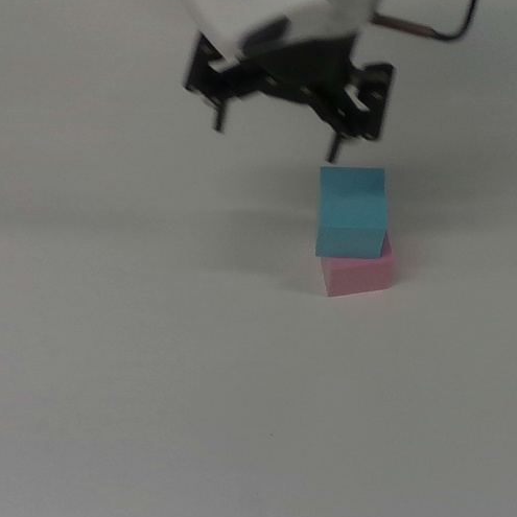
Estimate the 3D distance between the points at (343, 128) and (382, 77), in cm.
5.6
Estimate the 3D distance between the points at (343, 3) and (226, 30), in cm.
7.3
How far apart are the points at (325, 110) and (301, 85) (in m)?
0.03
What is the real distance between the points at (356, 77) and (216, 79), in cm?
11.0
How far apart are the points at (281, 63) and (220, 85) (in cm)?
9.7
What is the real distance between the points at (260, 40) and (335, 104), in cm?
14.0
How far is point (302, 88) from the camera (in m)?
0.65
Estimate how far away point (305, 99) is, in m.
0.66
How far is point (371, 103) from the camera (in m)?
0.66
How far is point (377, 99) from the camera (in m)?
0.66
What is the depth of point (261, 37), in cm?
54.9
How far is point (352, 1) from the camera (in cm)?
55.2
